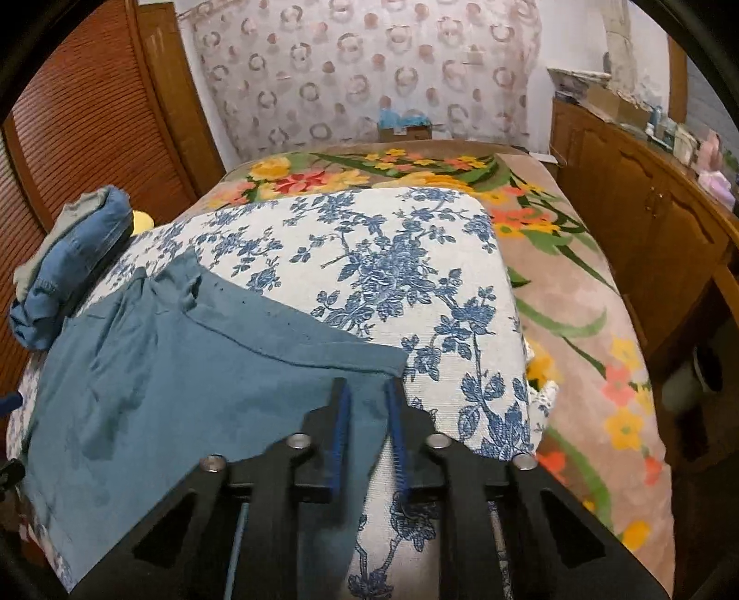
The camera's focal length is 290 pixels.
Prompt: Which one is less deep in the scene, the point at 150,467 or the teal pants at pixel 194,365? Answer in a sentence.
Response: It's the point at 150,467.

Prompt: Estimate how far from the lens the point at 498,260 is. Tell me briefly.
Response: Looks like 17.3 cm.

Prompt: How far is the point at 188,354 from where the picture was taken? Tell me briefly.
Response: 15.0 cm or so.

